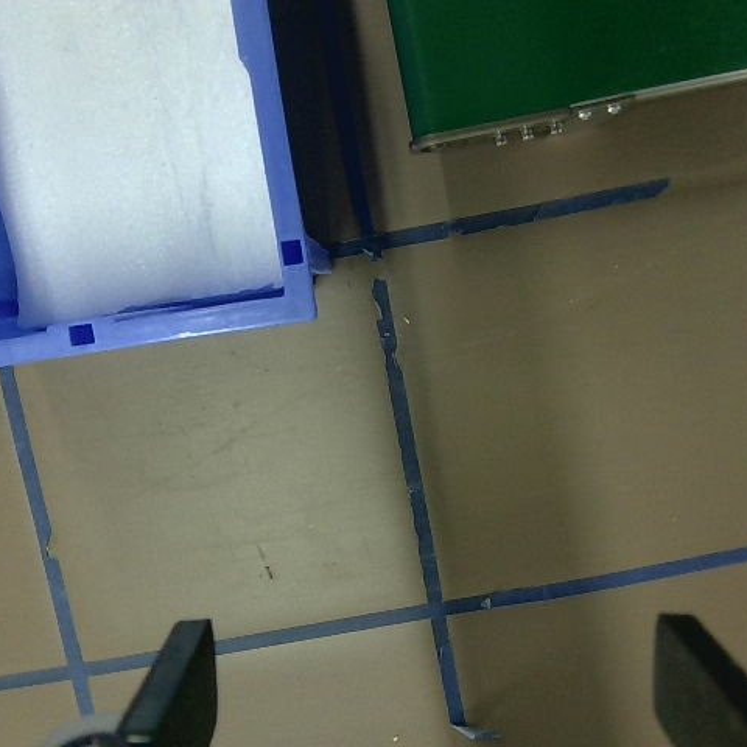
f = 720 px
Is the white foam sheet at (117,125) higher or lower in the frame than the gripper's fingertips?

higher

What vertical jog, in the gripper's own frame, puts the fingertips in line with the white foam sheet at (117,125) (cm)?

up by 16.9cm

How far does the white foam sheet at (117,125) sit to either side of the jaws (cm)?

left by 15.7cm

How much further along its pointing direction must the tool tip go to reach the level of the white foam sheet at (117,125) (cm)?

around 26.2cm

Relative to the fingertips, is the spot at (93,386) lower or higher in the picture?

higher

